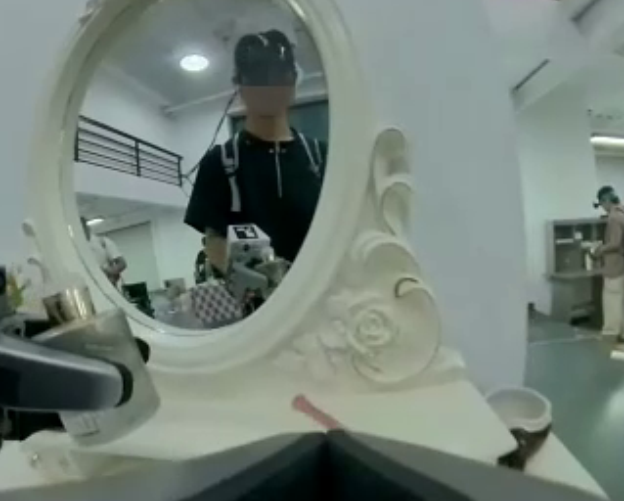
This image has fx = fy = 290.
At what distance from the camera does the point at (544, 167) appear? Roughly is fine.
Answer: About 116 inches
Please report the distance between the lens and the point at (560, 274). Roughly is fine.
Answer: About 109 inches
Give the 3D distance separating the point at (583, 218) and the point at (157, 496). Roughly is fine.
Answer: About 172 inches
Please determine whether the point at (583, 218) is closer to the camera than the point at (488, 32).
Answer: No
Taking the point at (157, 496) as the reference, how far behind it is the point at (163, 388) in depth? Roughly is fine.
Answer: About 13 inches
Please report the distance between the lens and the point at (73, 325). Roughly is fine.
Answer: About 6 inches
